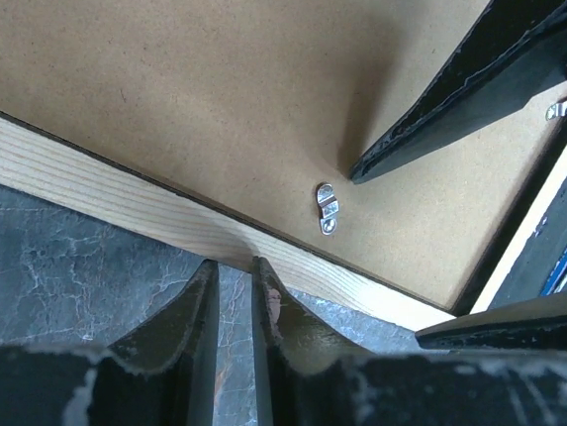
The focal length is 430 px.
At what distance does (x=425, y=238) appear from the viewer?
21.5 centimetres

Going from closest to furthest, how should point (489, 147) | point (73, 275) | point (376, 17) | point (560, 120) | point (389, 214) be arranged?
1. point (73, 275)
2. point (376, 17)
3. point (389, 214)
4. point (489, 147)
5. point (560, 120)

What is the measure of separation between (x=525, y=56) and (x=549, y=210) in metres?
0.219

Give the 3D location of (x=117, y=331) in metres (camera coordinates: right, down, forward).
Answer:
(-0.061, 0.043, 0.151)

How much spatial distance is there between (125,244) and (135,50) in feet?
0.209

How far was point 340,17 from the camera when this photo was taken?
148mm

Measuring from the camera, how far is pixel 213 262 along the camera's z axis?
138 mm

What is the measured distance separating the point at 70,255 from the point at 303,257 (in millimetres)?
82

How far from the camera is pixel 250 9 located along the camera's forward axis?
0.423ft

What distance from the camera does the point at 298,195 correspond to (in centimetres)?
16.3

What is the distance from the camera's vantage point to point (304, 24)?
0.141 m

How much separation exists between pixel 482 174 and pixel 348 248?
0.087 m

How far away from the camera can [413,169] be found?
0.195 metres

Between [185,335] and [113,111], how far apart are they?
69 millimetres

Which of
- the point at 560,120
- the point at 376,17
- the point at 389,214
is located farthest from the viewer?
the point at 560,120

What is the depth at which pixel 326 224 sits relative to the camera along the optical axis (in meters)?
0.176

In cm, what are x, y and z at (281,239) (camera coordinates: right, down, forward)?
(-0.1, 1.0, 15.7)

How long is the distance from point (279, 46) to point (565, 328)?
0.368ft

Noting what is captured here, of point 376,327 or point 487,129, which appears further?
point 376,327

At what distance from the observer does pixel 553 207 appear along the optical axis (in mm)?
297

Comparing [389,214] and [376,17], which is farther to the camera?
[389,214]

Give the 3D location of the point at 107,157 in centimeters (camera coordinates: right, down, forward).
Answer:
(-5.1, -1.6, 11.9)

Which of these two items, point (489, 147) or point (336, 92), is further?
point (489, 147)
